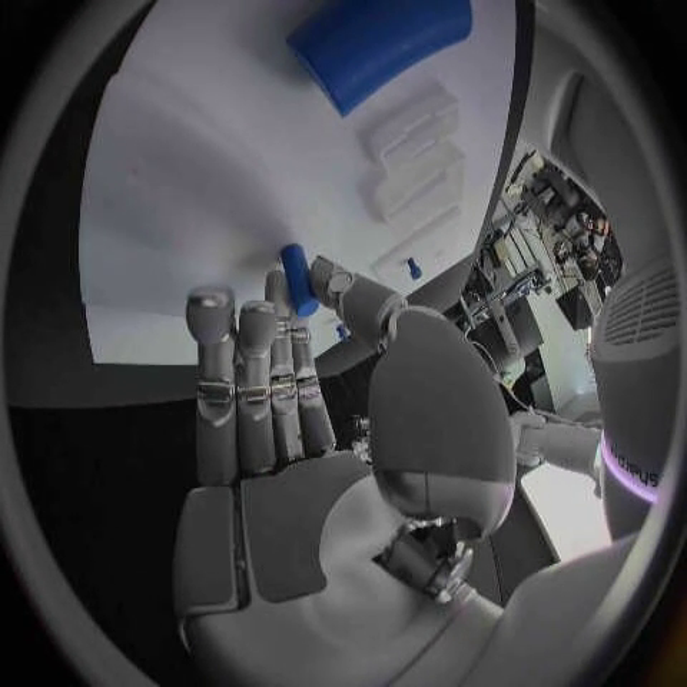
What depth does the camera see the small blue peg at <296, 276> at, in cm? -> 11.7 centimeters.
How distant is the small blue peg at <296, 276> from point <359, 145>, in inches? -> 3.0 inches.
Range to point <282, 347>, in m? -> 0.108 meters.
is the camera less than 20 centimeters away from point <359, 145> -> Yes.
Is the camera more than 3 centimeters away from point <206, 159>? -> Yes.
